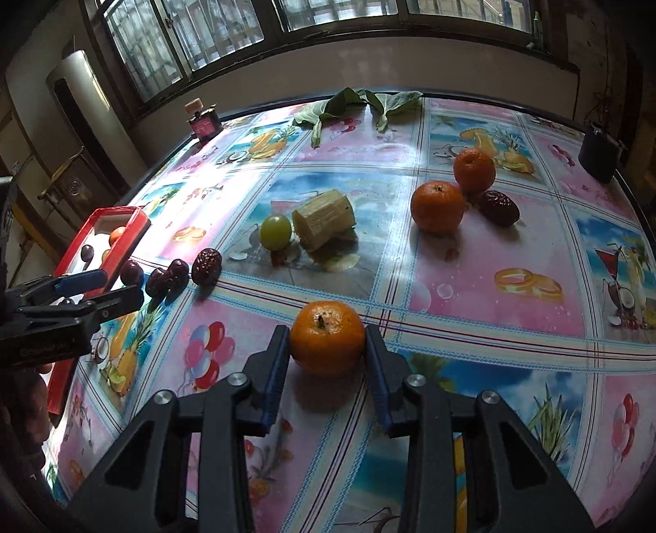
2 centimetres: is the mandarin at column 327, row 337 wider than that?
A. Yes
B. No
A
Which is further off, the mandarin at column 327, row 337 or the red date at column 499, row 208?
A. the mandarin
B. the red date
B
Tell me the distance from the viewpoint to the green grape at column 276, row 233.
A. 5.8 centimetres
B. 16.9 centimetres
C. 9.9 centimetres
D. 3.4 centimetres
B
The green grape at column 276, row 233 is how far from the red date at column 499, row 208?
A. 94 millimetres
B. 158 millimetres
B
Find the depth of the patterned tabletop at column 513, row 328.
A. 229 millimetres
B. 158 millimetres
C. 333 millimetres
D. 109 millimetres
D
